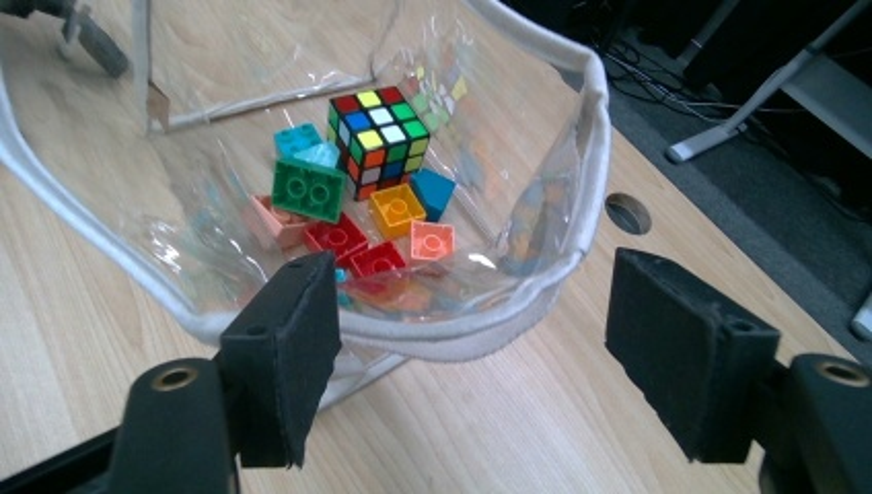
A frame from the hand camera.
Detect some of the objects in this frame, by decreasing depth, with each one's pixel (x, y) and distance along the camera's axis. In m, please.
- orange toy block: [393, 210]; 0.336 m
- blue toy block: [434, 192]; 0.335 m
- teal toy block: [291, 140]; 0.335 m
- blue toy block: [323, 153]; 0.325 m
- red toy block: [430, 241]; 0.322 m
- rubik's cube: [381, 140]; 0.311 m
- red toy block: [385, 256]; 0.307 m
- red toy block: [342, 237]; 0.306 m
- teal toy block: [305, 188]; 0.294 m
- red toy block: [284, 227]; 0.282 m

